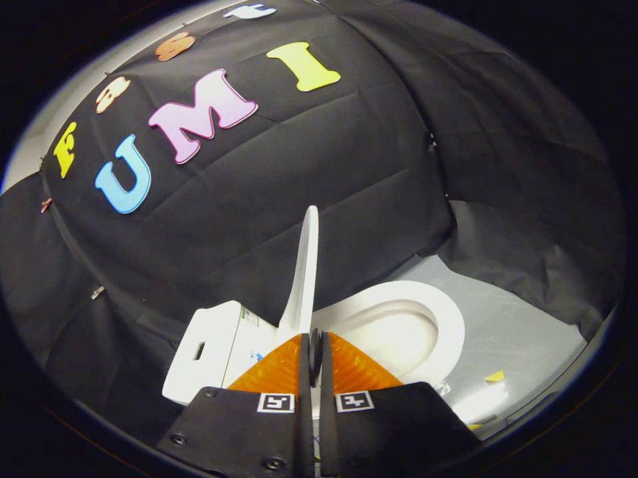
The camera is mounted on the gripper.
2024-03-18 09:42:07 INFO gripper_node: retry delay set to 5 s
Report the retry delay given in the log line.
5 s

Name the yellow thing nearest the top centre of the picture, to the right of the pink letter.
a letter I

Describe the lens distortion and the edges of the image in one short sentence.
The view is a wide fisheye image with dark, rounded edges.

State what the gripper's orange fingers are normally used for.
grasping objects

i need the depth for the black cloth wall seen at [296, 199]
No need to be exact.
The distance from the camera to the black cloth wall seen at [296, 199] is 83 cm.

